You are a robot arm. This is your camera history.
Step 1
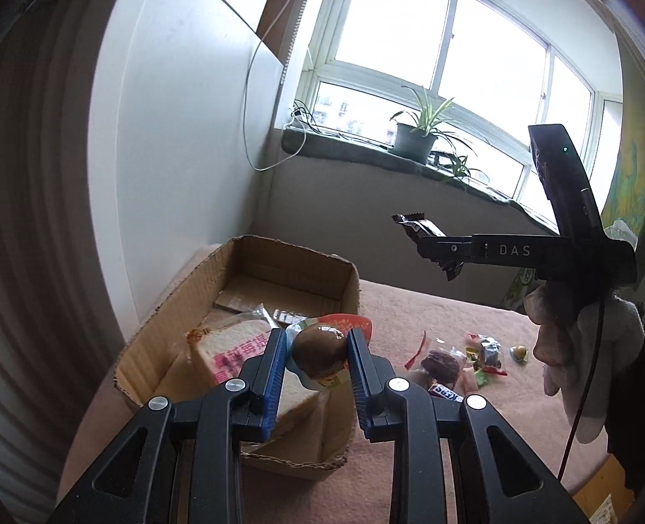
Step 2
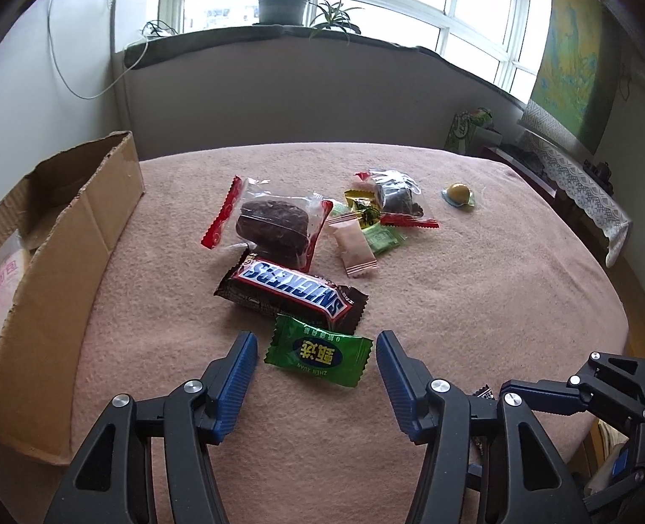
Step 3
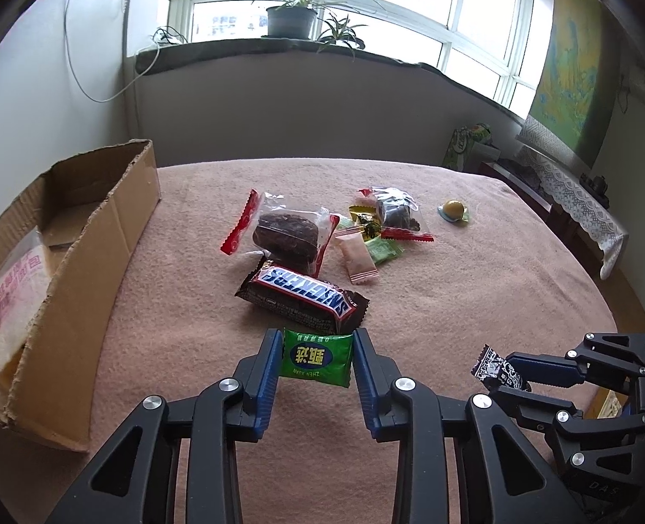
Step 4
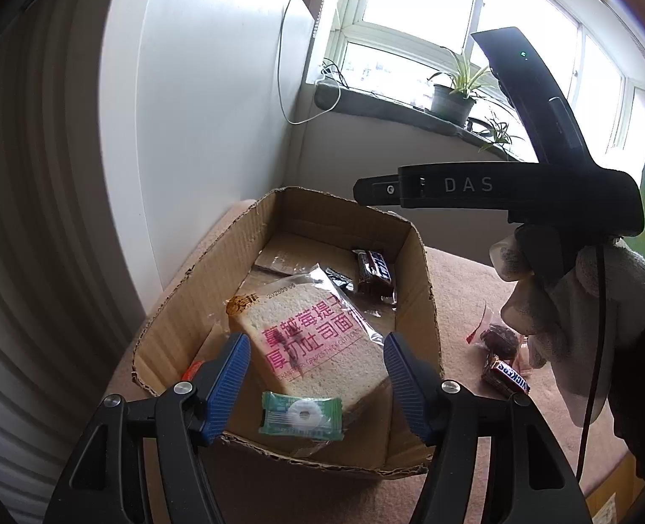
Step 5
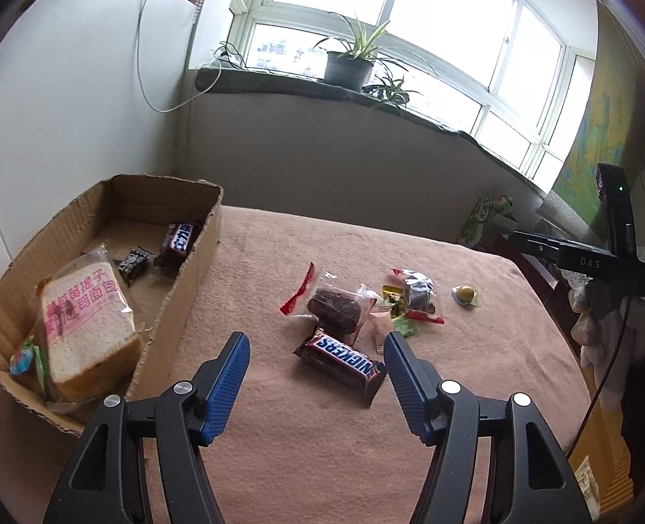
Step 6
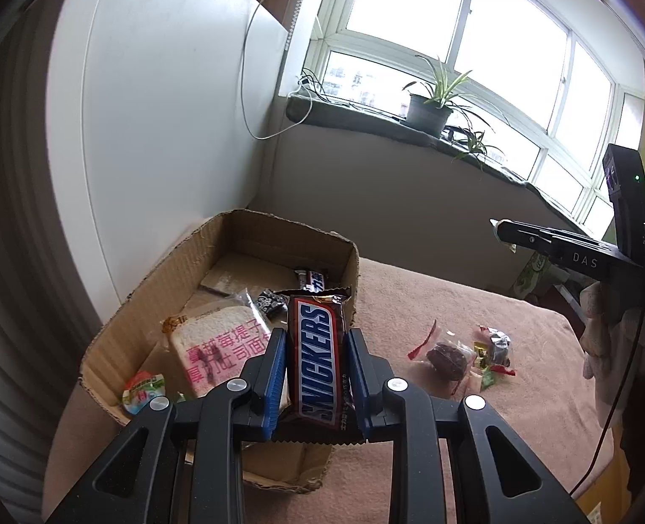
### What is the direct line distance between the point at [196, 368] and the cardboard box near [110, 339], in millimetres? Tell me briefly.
About 71 mm.

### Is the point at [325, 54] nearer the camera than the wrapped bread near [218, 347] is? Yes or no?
No

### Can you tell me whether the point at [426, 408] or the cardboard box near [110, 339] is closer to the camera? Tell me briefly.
That's the point at [426, 408].

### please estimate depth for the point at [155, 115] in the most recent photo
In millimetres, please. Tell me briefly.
Close to 202 mm.

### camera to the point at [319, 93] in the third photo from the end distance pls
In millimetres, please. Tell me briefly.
I'd say 607 mm.

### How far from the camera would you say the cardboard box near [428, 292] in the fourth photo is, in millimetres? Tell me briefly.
About 199 mm from the camera.

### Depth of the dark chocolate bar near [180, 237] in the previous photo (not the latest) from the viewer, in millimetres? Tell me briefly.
That's 229 mm.

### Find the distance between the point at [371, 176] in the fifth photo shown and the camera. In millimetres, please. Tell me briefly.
Roughly 790 mm from the viewpoint.

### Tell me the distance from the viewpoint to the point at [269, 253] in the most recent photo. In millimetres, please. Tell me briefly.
I'd say 326 mm.

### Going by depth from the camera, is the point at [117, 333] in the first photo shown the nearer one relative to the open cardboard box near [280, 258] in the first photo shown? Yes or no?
Yes

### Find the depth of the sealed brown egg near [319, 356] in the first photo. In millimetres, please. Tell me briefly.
112 mm or so.

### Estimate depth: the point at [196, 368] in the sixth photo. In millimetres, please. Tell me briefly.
Its depth is about 158 mm.

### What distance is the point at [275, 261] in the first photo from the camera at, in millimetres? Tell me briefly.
351 mm.

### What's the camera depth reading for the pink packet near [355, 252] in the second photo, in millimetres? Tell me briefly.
Roughly 170 mm.

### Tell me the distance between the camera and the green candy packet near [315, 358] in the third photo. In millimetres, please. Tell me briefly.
About 115 mm.

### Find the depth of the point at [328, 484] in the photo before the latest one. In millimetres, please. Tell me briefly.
I'd say 124 mm.

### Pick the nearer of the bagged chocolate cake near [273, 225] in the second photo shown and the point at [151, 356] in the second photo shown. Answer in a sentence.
The point at [151, 356] in the second photo shown is closer to the camera.

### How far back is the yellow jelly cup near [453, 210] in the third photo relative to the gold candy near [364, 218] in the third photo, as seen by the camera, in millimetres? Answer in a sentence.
The yellow jelly cup near [453, 210] in the third photo is farther by 46 mm.

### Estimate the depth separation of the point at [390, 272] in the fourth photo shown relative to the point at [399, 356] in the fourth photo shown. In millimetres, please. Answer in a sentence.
The point at [390, 272] in the fourth photo shown is 205 mm farther back.

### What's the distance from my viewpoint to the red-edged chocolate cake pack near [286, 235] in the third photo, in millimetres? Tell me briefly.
The depth is 168 mm.

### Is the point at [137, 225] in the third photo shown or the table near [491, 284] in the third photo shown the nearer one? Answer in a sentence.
The point at [137, 225] in the third photo shown is closer.

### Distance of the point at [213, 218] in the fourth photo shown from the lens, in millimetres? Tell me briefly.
About 329 mm from the camera.

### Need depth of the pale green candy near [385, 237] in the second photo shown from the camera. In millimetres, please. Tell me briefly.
Depth: 188 mm.

